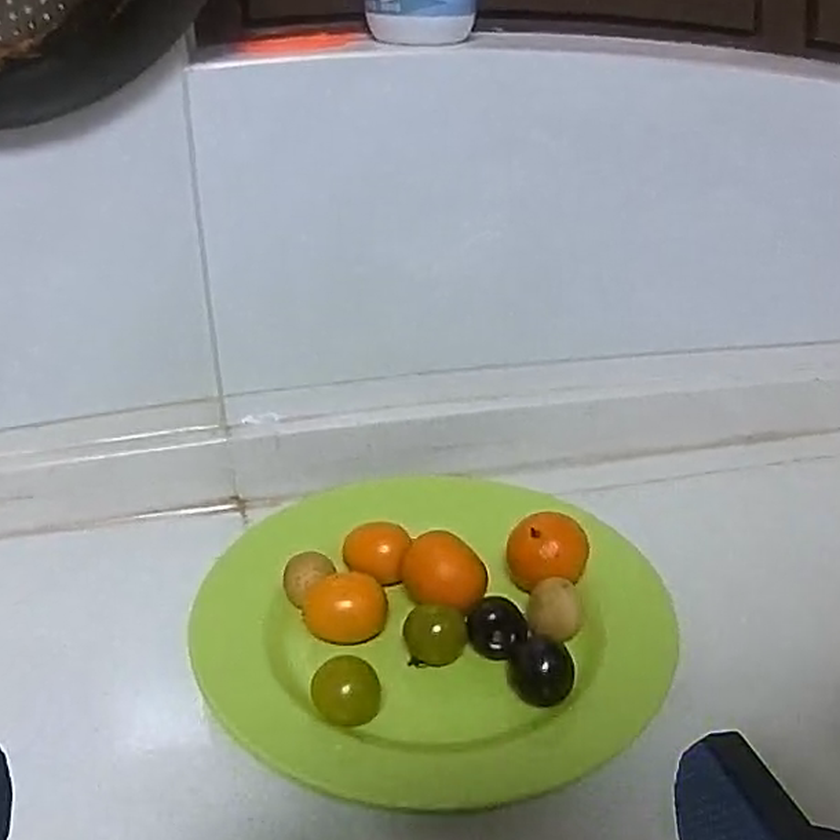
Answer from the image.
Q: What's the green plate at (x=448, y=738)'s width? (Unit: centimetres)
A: 21.5 cm
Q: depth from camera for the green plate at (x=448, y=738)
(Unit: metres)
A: 0.331 m
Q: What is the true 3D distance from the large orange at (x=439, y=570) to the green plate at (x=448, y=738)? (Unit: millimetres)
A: 77 mm
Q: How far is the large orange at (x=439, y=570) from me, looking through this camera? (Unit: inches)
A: 14.7 in
